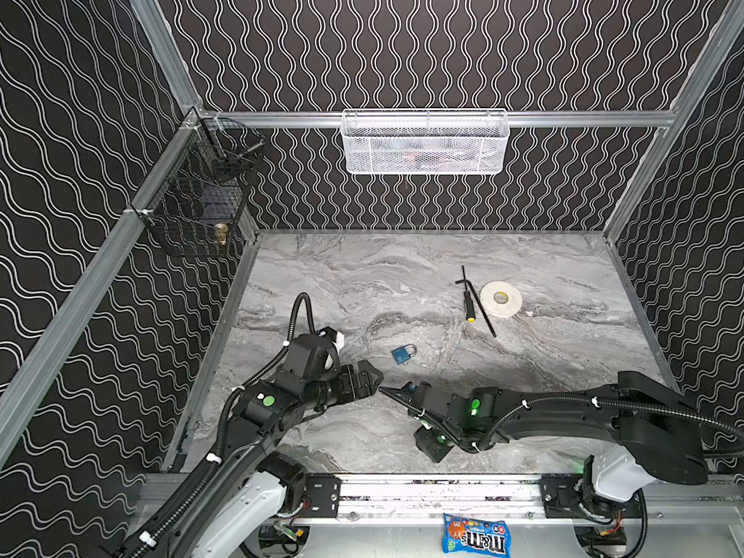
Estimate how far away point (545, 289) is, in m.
1.090
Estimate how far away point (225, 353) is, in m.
0.958
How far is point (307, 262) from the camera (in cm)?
114.6
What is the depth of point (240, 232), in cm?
122.4
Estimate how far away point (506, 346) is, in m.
0.975
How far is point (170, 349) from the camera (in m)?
0.858
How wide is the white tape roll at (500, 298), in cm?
11.8
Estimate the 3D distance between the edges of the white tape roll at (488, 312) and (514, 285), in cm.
12.2
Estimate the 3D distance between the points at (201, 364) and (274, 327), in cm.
20.8
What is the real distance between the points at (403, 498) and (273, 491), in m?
0.281
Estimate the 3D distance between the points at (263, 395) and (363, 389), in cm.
19.0
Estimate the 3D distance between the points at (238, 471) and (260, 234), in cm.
84.2
